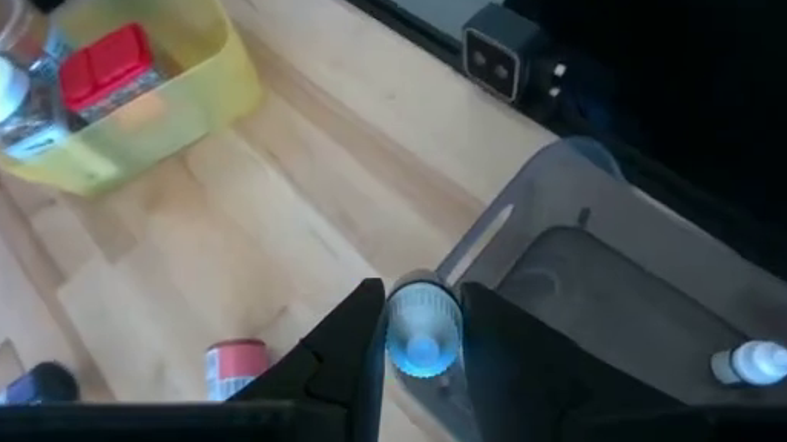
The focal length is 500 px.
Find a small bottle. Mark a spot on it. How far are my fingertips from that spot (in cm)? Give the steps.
Where the fingertips would meet: at (423, 301), depth ≈ 11.0 cm
Small bottle: at (757, 364), depth ≈ 20.7 cm
Ahead = object depth − fingertip depth = 20.7 − 11.0 = 9.7 cm
Right of the fingertips ≈ 15.0 cm
Down from the fingertips ≈ 4.4 cm
Total distance = √(ahead² + right² + down²) = √(9.7² + 15.0² + 4.4²) = 18.4 cm
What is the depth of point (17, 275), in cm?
38.1
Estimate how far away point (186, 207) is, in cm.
36.7
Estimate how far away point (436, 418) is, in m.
0.27
